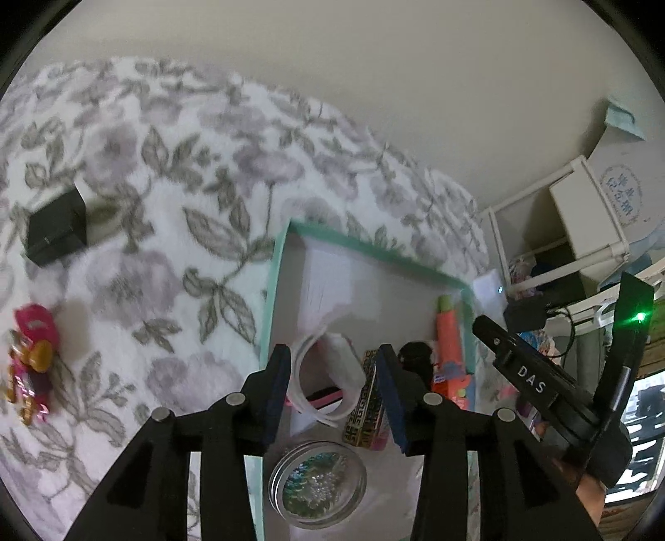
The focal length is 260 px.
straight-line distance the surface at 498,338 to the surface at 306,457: 6.2 inches.
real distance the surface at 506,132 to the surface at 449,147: 4.6 inches.
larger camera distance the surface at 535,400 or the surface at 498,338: The surface at 498,338.
